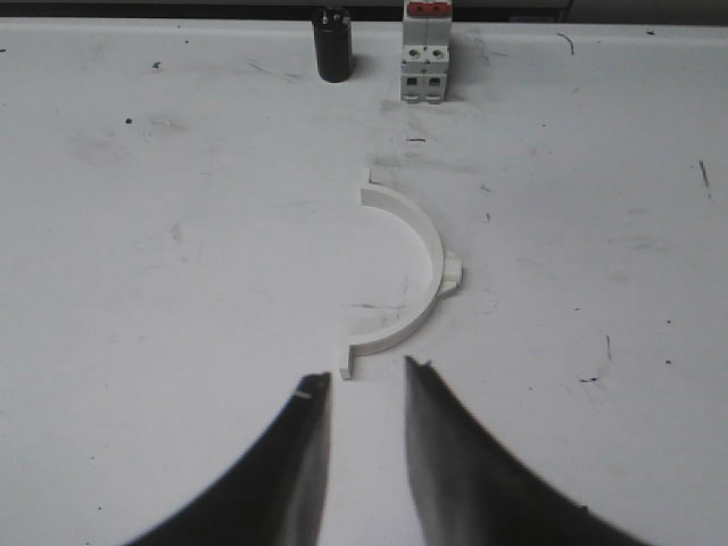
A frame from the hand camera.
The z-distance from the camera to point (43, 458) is 33.1 cm.
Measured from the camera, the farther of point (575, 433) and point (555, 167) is point (555, 167).
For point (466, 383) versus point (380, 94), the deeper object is point (380, 94).
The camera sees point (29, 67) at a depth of 49.7 cm.
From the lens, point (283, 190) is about 42.2 cm away.
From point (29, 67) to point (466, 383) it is 45.9 cm.
